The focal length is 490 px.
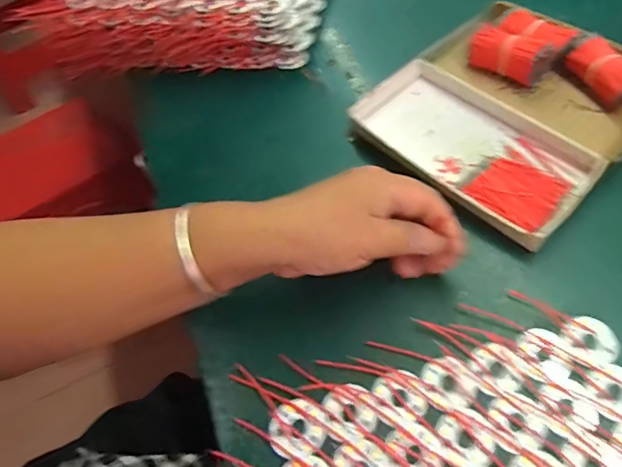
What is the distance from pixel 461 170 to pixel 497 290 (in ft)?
0.335

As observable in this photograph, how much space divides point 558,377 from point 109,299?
0.884ft

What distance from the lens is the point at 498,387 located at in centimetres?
29.6

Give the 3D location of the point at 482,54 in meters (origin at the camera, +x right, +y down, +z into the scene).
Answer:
(0.150, -0.157, 0.402)

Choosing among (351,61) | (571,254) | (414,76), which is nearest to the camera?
(571,254)

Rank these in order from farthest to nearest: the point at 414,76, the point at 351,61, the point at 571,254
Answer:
the point at 351,61, the point at 414,76, the point at 571,254

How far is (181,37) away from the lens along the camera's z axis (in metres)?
0.472

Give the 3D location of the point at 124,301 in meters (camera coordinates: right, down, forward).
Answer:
(-0.107, 0.038, 0.325)

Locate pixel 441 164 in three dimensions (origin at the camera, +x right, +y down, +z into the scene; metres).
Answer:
(0.106, -0.056, 0.384)

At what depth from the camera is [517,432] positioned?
283 millimetres

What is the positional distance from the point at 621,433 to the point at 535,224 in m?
0.132

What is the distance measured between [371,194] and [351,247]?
0.034 meters

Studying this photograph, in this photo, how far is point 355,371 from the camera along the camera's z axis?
12.76 inches

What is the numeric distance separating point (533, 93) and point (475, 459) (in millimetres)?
289

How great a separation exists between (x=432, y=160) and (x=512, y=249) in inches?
3.84

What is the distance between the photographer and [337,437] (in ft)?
1.006

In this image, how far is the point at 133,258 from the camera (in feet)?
1.020

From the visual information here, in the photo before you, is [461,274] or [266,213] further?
[461,274]

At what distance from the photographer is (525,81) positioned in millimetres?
392

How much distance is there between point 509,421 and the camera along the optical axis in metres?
0.287

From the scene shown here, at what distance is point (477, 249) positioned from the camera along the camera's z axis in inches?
13.39

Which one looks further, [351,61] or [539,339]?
[351,61]

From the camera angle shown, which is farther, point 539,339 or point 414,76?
point 414,76
